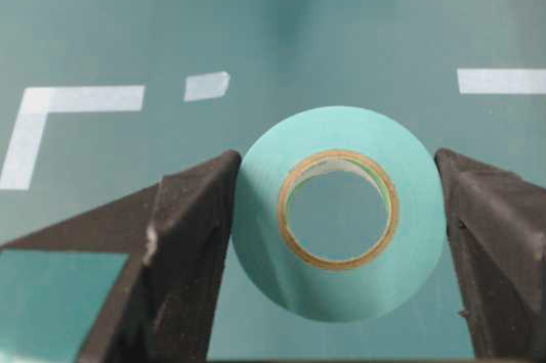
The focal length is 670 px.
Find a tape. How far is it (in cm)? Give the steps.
Location: (322, 140)
Edge pixels: (339, 106), (339, 320)
Span in pixels = 320 - 106 = 214 px
Physical span ≈ 5.3 cm
Depth = focal length · physical span / span in pixels = 670 · 5.3 / 214 = 16.6 cm
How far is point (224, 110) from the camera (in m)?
0.40
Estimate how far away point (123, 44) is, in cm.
42.4
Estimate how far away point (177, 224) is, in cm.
10.6
